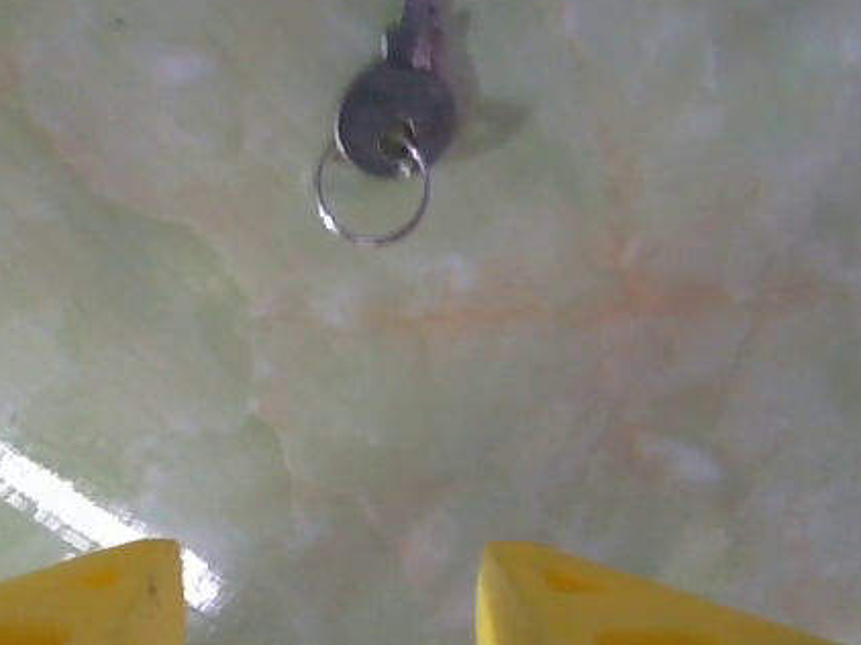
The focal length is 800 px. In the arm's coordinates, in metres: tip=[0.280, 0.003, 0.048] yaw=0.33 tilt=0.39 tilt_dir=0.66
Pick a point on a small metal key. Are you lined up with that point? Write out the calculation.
Small metal key: pixel (402, 96)
Going straight down, the gripper lands at: (245, 383)
Error right in the image ≈ 0.025 m
Error up in the image ≈ 0.044 m
Image right, in the arm's axes = (cos(yaw), sin(yaw)) = (cos(0.33), sin(0.33)) = (0.946, 0.324)
Image up, in the arm's axes = (-sin(yaw), cos(yaw)) = (-0.324, 0.946)
Move = error right * image right + error up * image up = 0.025 * (0.946, 0.324) + 0.044 * (-0.324, 0.946) = (0.009, 0.050) m
New position = tip + move = (0.280, 0.003) + (0.009, 0.050) = (0.289, 0.053) m
Distance to move = sqrt(0.009^2 + 0.050^2) = 0.051 m
Lined up (within 0.02 m)? 0.051 >= 0.02, so no
